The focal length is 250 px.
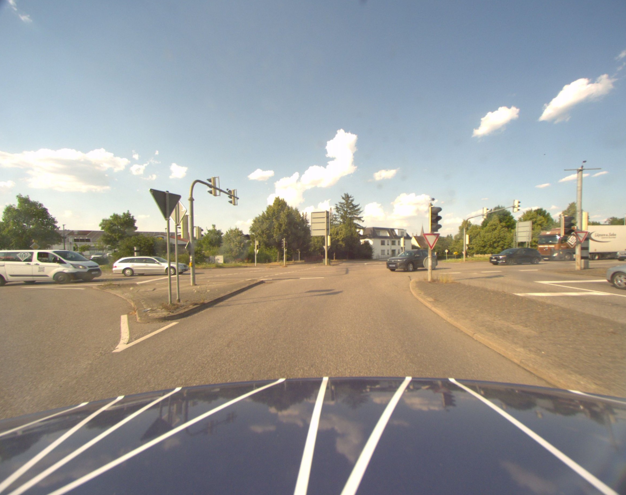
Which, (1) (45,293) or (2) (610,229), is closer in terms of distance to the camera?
(1) (45,293)

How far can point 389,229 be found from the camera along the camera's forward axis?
78.4 m

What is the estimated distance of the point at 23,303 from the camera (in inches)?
387

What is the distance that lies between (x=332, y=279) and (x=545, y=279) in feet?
36.9

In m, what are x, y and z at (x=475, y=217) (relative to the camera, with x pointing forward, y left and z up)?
(27.68, -19.08, 3.49)

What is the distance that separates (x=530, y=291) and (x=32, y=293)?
2131 centimetres

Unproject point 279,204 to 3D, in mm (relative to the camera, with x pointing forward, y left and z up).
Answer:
(35417, 4566, 6060)

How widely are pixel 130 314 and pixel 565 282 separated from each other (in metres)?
17.2

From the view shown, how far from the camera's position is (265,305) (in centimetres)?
775

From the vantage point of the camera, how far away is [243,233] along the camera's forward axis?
41.3m

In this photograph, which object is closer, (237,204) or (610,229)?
(237,204)

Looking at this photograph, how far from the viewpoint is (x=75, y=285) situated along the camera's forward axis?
14666 millimetres

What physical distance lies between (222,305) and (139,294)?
507 centimetres

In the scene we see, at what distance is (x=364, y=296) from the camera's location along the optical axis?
28.4 ft

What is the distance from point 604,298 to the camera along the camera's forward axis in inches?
286

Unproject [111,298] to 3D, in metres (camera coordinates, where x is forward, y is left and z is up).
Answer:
(10.13, 7.93, -2.02)

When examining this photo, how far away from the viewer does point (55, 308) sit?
857cm

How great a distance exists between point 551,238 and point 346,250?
35942 millimetres

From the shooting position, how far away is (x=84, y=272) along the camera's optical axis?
14.8 m

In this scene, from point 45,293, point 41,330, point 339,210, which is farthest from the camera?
point 339,210

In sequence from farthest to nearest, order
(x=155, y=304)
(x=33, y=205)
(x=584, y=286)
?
(x=33, y=205), (x=584, y=286), (x=155, y=304)

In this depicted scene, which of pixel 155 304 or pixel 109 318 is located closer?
pixel 109 318

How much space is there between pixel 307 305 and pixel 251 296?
109 inches
